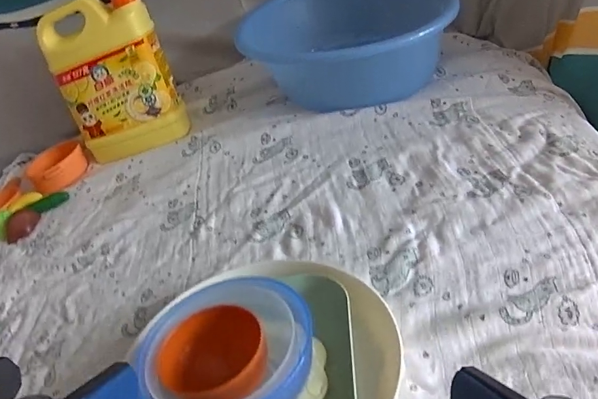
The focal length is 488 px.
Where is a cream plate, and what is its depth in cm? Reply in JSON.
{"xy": [382, 337], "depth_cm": 27.9}
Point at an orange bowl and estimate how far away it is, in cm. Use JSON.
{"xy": [208, 351], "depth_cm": 28.1}
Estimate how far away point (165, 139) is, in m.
0.608
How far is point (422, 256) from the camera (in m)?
0.336
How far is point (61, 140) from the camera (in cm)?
77.6
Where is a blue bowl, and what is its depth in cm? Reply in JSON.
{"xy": [293, 324], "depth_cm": 25.7}
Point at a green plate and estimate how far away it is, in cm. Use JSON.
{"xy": [340, 344], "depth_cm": 28.3}
